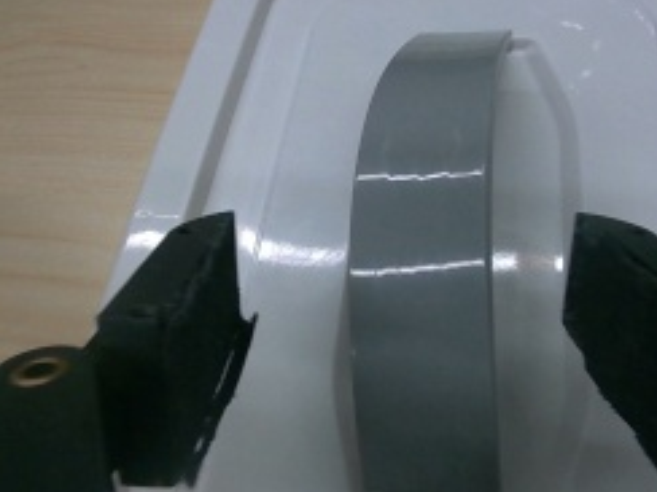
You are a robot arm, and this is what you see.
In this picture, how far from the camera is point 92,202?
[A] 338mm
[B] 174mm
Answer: B
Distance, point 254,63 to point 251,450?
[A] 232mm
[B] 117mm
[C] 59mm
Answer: B
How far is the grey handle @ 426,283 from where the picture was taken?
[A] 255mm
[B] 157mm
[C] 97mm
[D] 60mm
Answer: C
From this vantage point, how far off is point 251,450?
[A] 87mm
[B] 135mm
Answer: B
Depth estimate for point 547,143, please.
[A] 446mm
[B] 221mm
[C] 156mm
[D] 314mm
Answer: C
